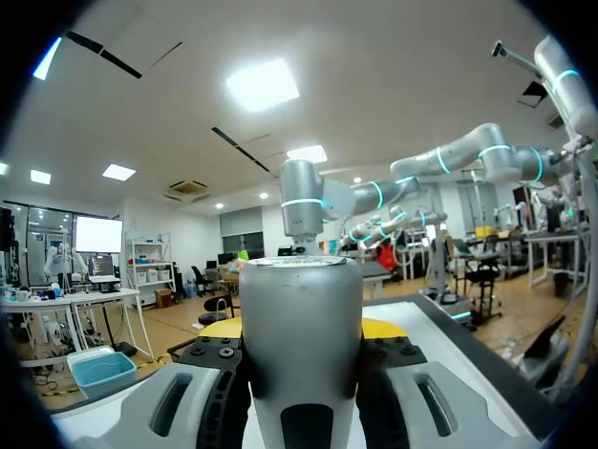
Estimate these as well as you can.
Quick one: depth of pixel (x=265, y=192)? Give it in feet. -> 15.8 feet
Need depth of pixel (x=270, y=132) from the camera. Give it in feet. -> 8.4 feet
Can you measure pixel (x=232, y=228) to pixel (x=254, y=241)? Give it in feet. -> 2.7 feet
Could you check if pixel (x=146, y=274) is closer to the camera than 16 feet? -> Yes
